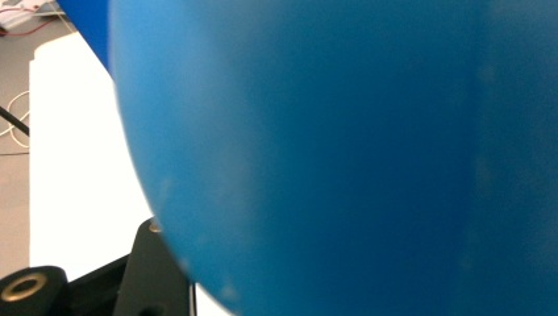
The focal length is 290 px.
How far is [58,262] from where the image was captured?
0.890 feet

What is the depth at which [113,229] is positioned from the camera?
11.18 inches

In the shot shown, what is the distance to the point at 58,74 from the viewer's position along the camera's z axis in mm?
446

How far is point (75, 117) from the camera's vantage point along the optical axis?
1.262 ft

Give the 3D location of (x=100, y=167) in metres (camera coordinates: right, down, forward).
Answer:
(-0.207, 0.012, 0.330)

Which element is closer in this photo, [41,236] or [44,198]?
[41,236]

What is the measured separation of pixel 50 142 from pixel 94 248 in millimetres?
177

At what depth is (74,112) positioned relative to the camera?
15.38 inches

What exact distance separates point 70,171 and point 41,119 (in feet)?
0.401

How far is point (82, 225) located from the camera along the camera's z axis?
29.1cm

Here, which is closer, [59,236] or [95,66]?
[59,236]

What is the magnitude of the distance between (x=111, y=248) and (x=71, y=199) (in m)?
0.085

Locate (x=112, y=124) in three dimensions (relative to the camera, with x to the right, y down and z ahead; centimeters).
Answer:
(-21.5, -4.3, 36.9)

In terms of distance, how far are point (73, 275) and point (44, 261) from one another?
3.7 cm

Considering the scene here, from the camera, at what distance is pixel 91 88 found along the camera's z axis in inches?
16.41

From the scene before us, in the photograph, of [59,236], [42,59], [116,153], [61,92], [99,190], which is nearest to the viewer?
[59,236]

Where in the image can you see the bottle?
(342,158)

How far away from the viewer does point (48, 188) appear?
32.2 centimetres
